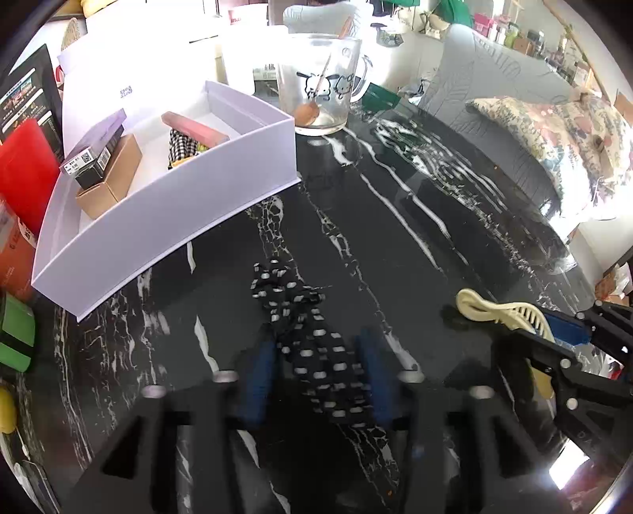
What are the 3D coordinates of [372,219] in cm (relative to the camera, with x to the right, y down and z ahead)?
(4.2, -3.5, 17.1)

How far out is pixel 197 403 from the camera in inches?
2.40

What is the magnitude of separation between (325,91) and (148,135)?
0.785ft

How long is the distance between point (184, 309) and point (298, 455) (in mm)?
106

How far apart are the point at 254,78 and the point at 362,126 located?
0.29 metres

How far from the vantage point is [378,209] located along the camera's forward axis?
6.92 inches

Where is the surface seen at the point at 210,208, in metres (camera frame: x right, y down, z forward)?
(-0.072, -0.041, 0.153)

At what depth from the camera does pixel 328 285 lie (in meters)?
0.14

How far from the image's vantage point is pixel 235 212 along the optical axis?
0.558 feet

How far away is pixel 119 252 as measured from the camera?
12.1cm

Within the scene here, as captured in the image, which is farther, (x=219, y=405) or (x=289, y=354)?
(x=289, y=354)

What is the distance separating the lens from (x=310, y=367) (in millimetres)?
113

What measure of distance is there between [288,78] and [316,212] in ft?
0.45

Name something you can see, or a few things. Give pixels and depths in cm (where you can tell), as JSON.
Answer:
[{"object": "clip", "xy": [503, 312], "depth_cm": 11.5}, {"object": "open white box", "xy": [178, 222], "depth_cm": 14.2}, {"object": "black marble table", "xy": [396, 245], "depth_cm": 15.9}, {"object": "glass mug", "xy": [321, 99]}]

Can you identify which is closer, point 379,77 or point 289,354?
point 289,354

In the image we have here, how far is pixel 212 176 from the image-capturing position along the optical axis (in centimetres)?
13.6

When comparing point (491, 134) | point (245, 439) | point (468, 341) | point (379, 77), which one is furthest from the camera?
point (379, 77)

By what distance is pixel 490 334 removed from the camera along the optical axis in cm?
12.6
